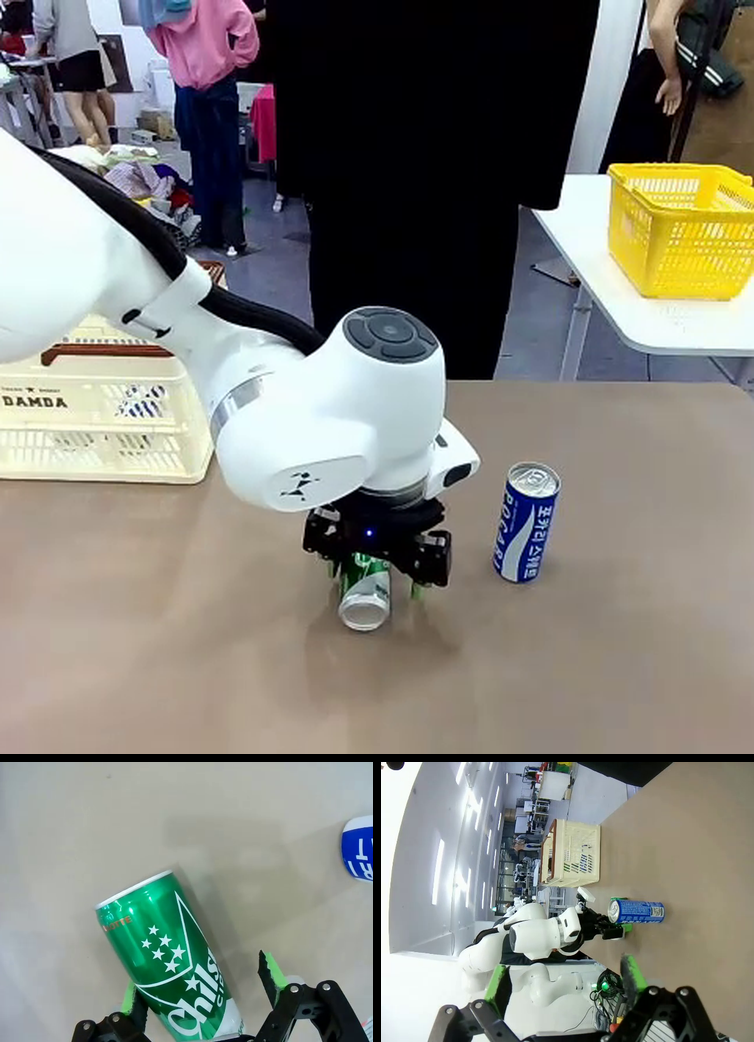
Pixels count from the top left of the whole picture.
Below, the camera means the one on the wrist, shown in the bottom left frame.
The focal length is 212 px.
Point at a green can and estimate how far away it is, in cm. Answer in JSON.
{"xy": [169, 954], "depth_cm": 10.2}
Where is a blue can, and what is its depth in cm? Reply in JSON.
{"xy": [359, 849], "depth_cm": 10.7}
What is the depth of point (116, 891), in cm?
14.7
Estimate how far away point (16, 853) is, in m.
0.14
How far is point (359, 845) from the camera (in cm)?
10.7
